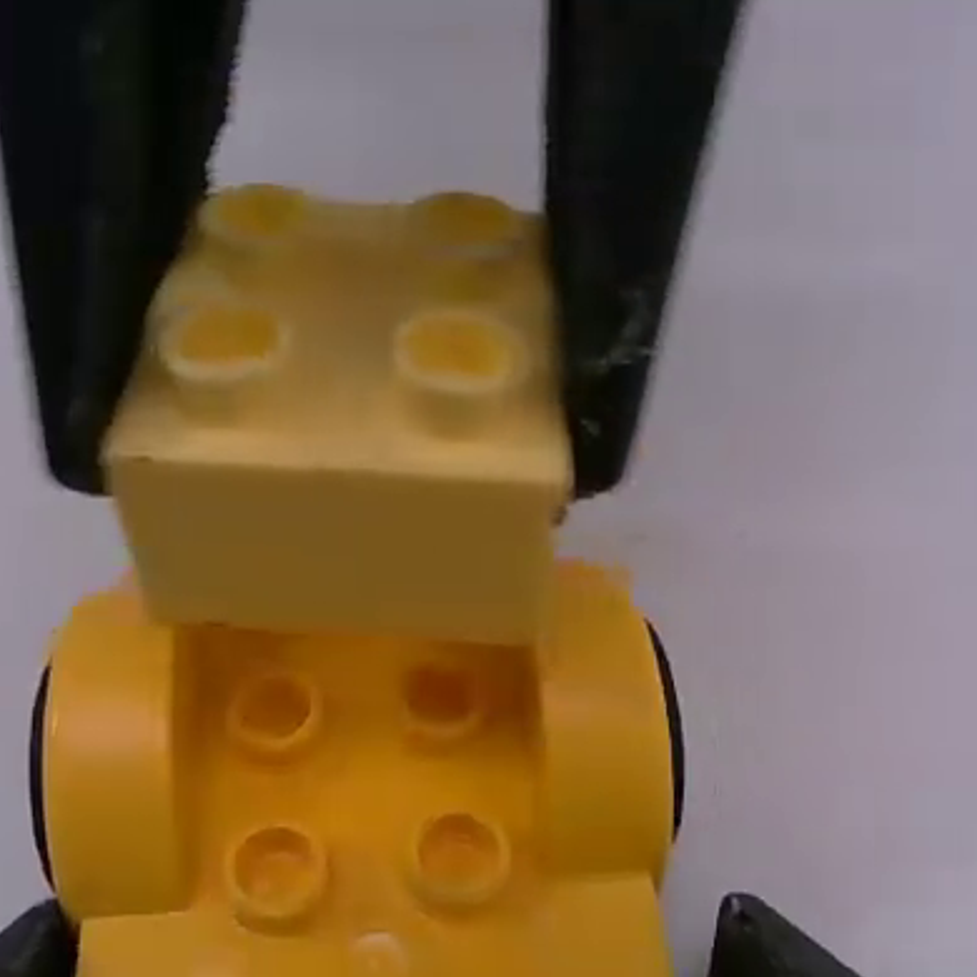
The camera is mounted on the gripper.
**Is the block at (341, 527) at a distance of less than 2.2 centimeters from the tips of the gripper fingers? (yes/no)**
no

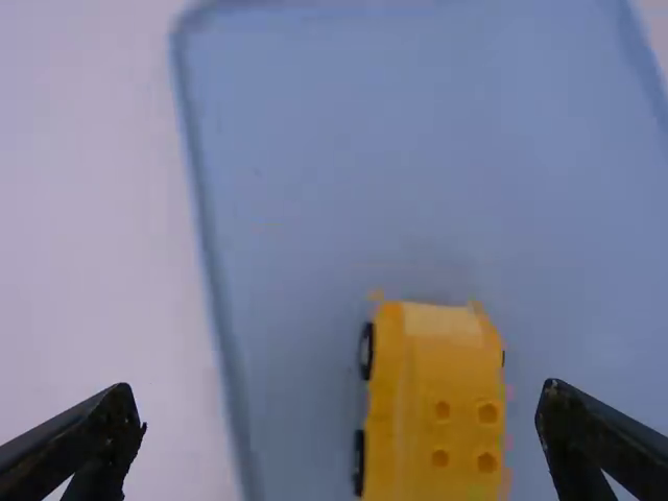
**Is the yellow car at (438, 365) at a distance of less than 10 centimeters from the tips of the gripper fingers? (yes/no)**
yes

